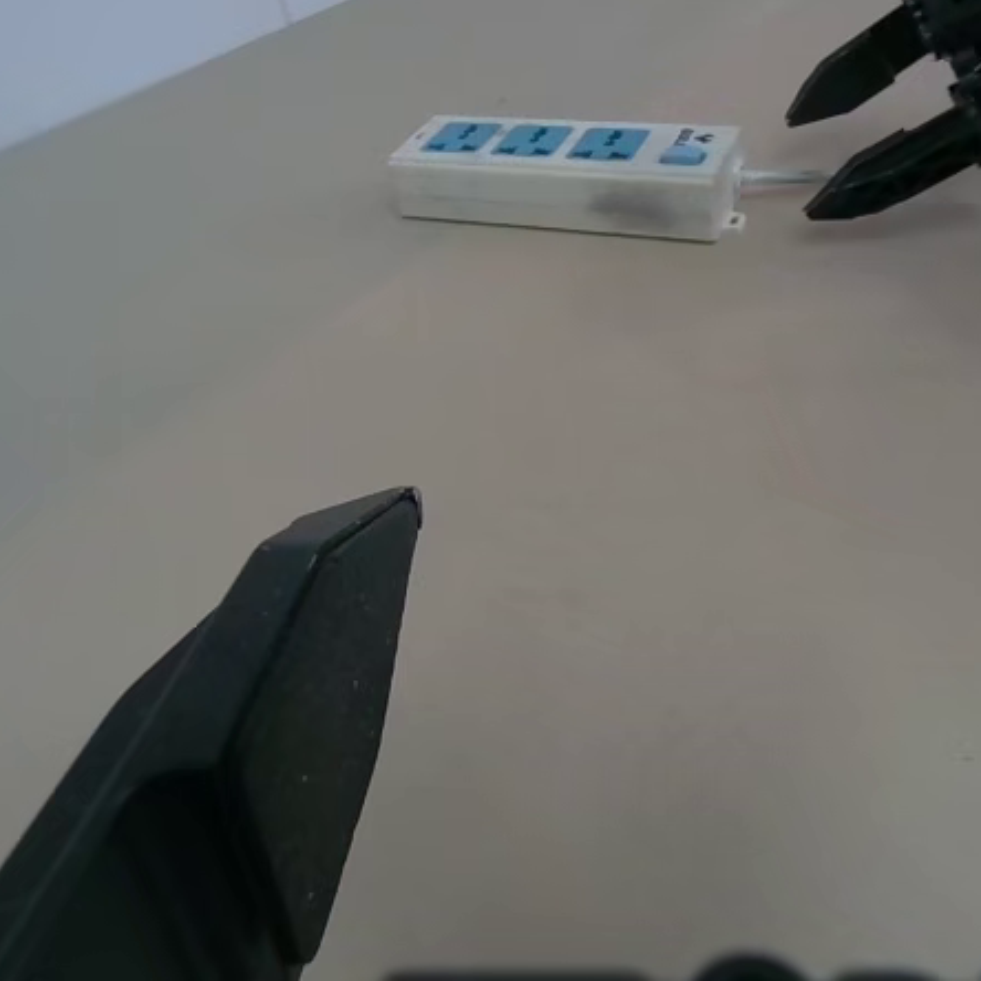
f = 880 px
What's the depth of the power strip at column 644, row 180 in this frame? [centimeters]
38.5 centimetres

